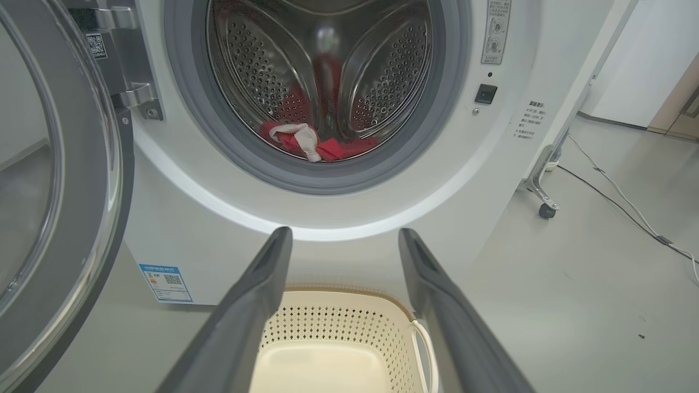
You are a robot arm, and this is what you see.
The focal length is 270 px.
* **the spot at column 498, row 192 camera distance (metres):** 0.363
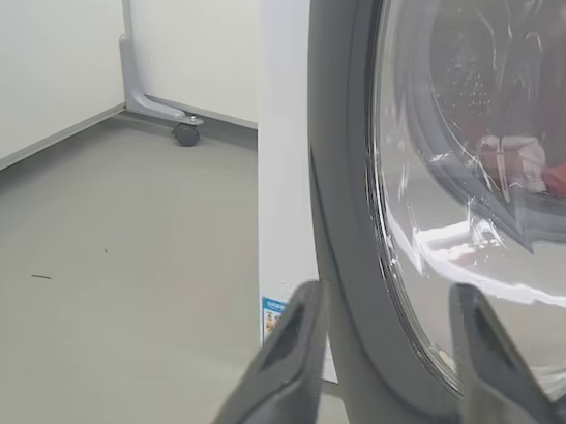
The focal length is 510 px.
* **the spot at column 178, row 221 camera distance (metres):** 0.996
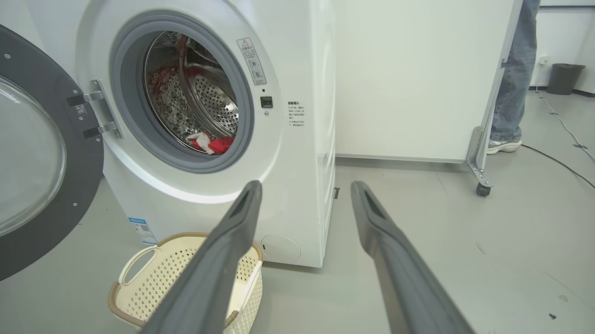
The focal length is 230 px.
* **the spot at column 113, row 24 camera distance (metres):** 0.404
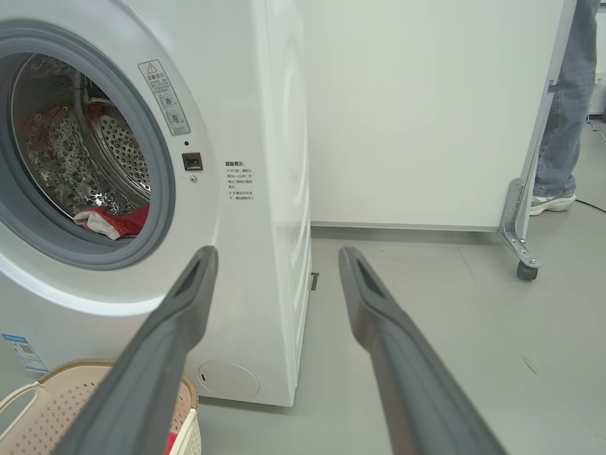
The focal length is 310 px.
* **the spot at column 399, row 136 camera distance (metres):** 0.866
